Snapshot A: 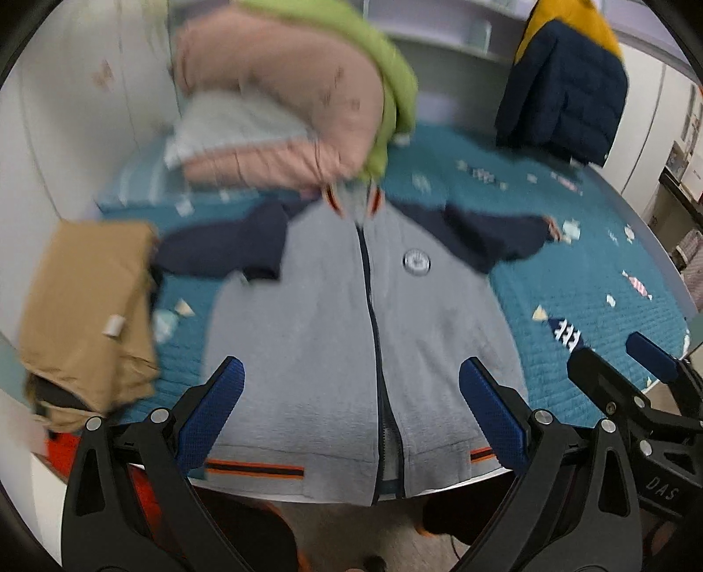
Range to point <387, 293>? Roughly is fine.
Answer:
approx. 42 centimeters
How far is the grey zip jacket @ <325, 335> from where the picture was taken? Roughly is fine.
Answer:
approx. 37 centimeters
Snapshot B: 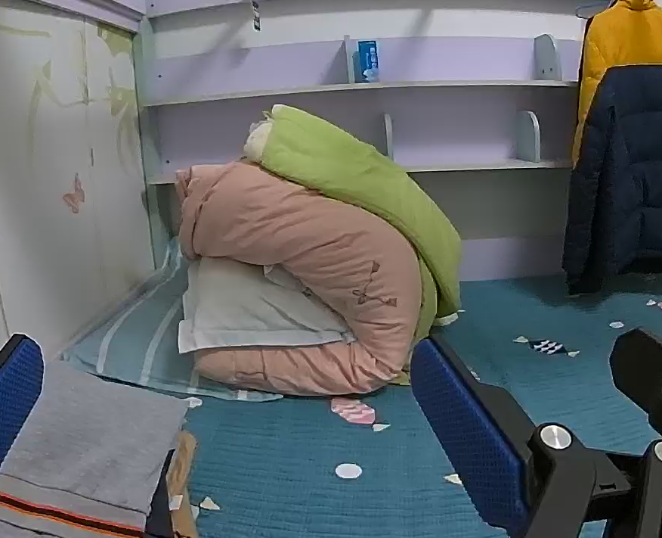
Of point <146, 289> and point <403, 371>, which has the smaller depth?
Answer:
point <403, 371>
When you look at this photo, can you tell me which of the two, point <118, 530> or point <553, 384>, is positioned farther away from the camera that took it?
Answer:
point <553, 384>
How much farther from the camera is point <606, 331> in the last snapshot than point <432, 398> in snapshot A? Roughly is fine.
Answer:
79 centimeters
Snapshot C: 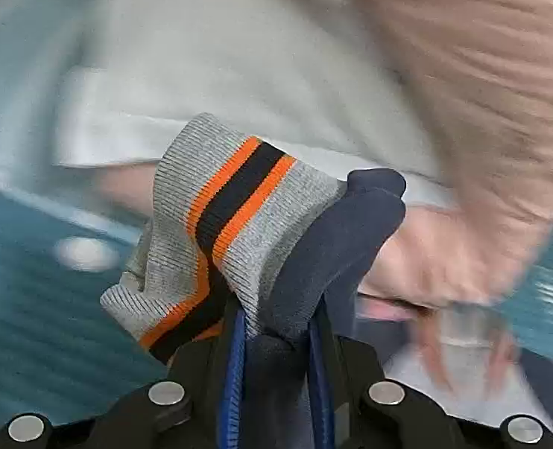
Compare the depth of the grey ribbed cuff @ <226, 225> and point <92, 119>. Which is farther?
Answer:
point <92, 119>
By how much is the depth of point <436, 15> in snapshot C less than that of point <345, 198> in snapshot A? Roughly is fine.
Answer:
27 centimeters
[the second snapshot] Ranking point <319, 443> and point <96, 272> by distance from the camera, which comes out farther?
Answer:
point <96, 272>
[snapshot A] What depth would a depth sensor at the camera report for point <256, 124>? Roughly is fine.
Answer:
approx. 48 centimeters
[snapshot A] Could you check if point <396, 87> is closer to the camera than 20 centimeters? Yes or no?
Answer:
no
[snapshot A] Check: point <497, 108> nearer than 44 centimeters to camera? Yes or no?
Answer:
no
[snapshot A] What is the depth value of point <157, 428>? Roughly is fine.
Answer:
approx. 6 centimeters
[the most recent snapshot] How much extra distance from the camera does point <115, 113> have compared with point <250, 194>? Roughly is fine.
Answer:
approx. 21 centimeters
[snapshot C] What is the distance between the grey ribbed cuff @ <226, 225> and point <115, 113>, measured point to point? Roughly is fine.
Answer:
approx. 25 centimeters
